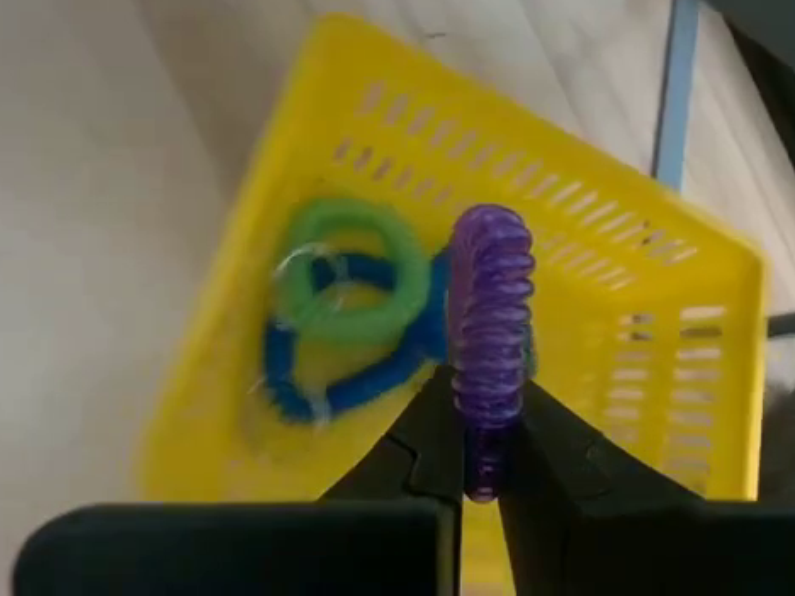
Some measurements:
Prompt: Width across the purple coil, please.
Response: 1 centimetre wide.

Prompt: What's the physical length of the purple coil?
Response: I'd put the purple coil at 5 centimetres.

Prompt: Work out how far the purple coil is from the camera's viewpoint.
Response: I'd say 8 centimetres.

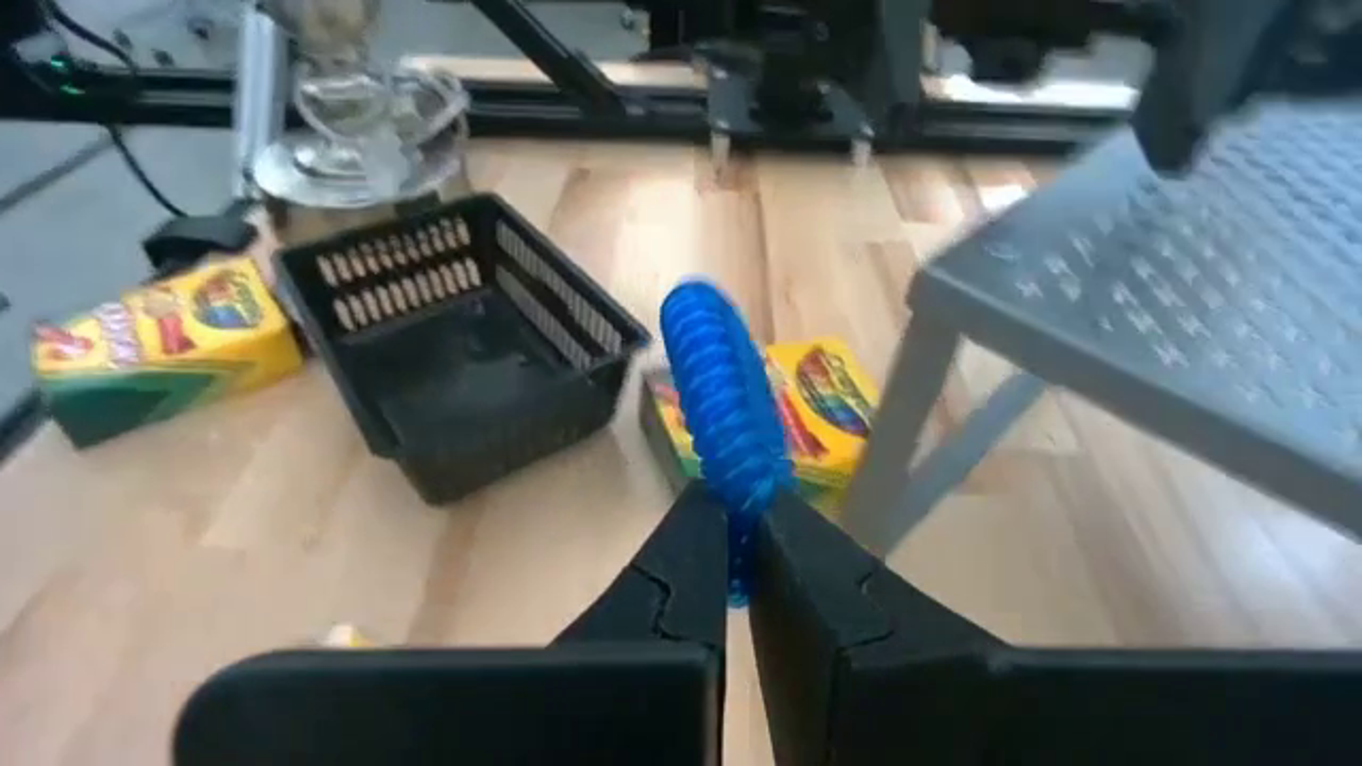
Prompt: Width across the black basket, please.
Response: 11 centimetres wide.

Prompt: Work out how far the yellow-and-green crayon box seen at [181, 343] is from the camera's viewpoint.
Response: I'd say 31 centimetres.

